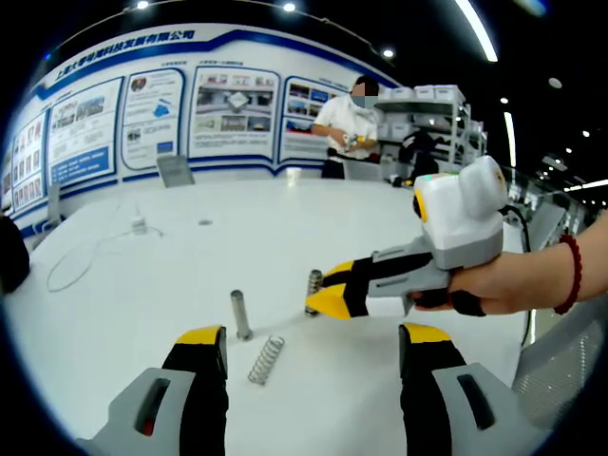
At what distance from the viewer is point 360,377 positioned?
143 mm

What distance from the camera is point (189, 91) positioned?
4.488ft

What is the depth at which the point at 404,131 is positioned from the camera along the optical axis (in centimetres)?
221.0

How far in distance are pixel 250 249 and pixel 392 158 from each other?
250.7cm

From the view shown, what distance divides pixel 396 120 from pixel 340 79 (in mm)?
1095

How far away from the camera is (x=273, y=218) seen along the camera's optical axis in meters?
0.507

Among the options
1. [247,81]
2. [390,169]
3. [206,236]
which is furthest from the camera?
[390,169]

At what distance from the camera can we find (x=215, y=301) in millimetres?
218

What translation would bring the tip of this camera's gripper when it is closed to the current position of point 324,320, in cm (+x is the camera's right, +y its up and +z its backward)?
(1.3, -4.0, -9.6)

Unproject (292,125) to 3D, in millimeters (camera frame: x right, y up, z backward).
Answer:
(-208, 1264, -2133)

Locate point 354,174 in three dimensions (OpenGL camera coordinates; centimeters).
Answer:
(34.1, 44.6, -145.9)

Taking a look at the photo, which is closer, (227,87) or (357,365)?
(357,365)

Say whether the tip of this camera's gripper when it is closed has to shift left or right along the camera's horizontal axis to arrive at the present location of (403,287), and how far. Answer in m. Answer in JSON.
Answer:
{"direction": "right", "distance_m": 0.066}

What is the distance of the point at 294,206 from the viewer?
0.624m

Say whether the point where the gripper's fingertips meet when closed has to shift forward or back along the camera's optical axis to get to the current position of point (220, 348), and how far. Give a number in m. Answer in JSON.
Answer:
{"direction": "back", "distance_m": 0.031}

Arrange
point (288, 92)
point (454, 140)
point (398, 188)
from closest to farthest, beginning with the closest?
1. point (398, 188)
2. point (454, 140)
3. point (288, 92)

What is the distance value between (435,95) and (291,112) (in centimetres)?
176.9

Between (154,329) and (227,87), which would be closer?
(154,329)

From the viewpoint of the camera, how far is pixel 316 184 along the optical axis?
1053mm

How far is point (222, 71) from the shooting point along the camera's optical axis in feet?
4.724

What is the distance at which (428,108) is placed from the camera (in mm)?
1855

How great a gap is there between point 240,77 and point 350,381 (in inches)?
94.77

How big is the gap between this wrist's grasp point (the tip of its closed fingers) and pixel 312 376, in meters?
0.074

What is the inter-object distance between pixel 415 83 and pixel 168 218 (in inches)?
180.94

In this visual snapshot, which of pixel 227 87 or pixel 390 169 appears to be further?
pixel 390 169

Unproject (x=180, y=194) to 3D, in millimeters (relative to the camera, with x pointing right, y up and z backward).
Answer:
(-540, 162, -703)

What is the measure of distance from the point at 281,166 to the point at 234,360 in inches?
92.30
